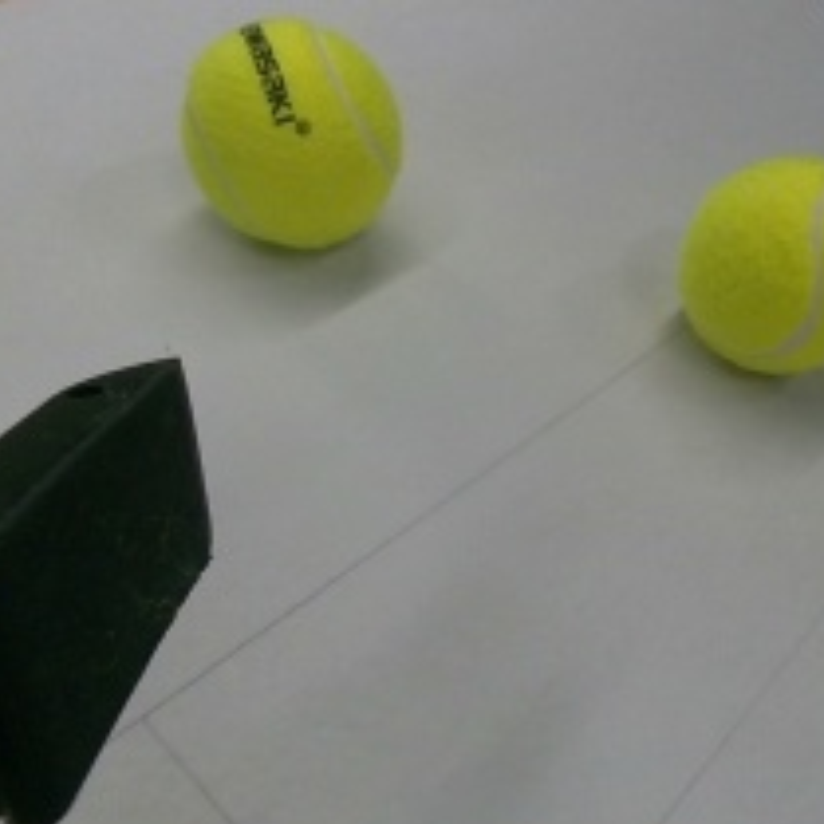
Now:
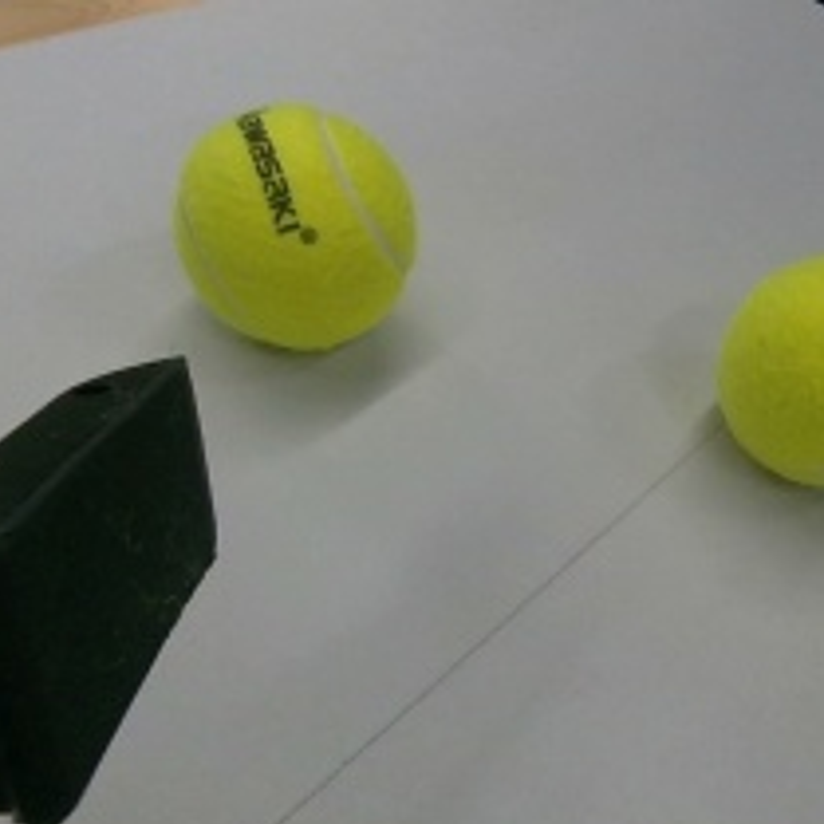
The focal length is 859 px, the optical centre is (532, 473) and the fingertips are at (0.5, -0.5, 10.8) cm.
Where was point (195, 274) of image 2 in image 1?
[200, 169]
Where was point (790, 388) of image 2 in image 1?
[740, 270]
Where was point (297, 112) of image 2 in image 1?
[294, 22]
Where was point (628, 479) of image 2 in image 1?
[596, 367]
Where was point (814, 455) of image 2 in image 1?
[764, 335]
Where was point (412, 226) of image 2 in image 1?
[398, 130]
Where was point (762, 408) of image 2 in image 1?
[716, 291]
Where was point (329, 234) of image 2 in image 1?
[321, 127]
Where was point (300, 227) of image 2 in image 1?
[295, 119]
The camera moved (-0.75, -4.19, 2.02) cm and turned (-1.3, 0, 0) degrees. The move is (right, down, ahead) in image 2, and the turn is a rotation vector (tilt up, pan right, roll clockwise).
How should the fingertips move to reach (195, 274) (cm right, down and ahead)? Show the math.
In image 1: (200, 169)
Lens distortion: small
Without the rotation = (200, 169) rotated by (1.3, 0, 0) degrees = (197, 147)
Parallax in y = 147 - 274 = -127 px
Pixels from centre = 147 - 473 = -326 px
Depth = (focal length * move down - pixels from centre * move ahead) / parallax = (859 * (-4.19) - (-326) * 2.02) / (-127) = (-3599.21 - (-658.52)) / (-127) = -2940.69 / (-127) = 23.2 cm
Right of the camera = (x - centre x) * depth / focal length = (195 - 532) * 23.2 / 859 = -9.1 cm
Down from the camera = (y - centre y) * depth / focal length = (274 - 473) * 23.2 / 859 = -5.4 cm
From the fingertips = (right, down, depth) - fingertips = (-9.1, -5.4, 23.2) - (0.5, -0.5, 10.8) = (-9.6, -4.9, 12.4) cm
Between the fingers? no
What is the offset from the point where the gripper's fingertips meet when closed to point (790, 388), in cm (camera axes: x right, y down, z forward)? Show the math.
In image 1: (740, 270)
Lens distortion: small
Without the rotation = (740, 270) rotated by (1.3, 0, 0) degrees = (741, 249)
Parallax in y = 249 - 388 = -139 px
Pixels from centre = 249 - 473 = -224 px
Depth = (focal length * move down - pixels from centre * move ahead) / parallax = (859 * (-4.19) - (-224) * 2.02) / (-139) = (-3599.21 - (-452.48)) / (-139) = -3146.73 / (-139) = 22.6 cm
Right of the camera = (x - centre x) * depth / focal length = (790 - 532) * 22.6 / 859 = 6.8 cm
Down from the camera = (y - centre y) * depth / focal length = (388 - 473) * 22.6 / 859 = -2.2 cm
From the fingertips = (right, down, depth) - fingertips = (6.8, -2.2, 22.6) - (0.5, -0.5, 10.8) = (6.3, -1.7, 11.8) cm
Between the fingers? no
